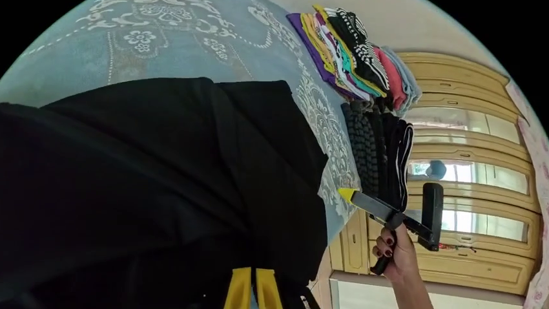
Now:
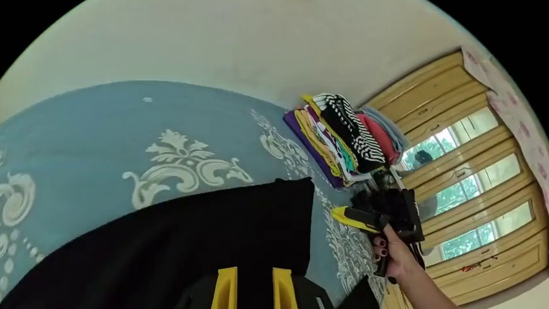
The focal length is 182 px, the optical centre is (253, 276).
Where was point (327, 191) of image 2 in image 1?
[314, 76]
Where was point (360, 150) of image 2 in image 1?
[361, 55]
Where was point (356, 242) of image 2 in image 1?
[334, 129]
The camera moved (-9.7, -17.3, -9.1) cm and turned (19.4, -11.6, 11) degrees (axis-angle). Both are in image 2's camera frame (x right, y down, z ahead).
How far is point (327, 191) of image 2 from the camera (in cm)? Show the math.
Match in image 1: (314, 76)
Lens distortion: too large to triangulate
Estimated depth ≈ 49.6 cm
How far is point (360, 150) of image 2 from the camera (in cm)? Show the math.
Match in image 1: (361, 55)
Lens distortion: too large to triangulate
Estimated depth ≈ 42.8 cm
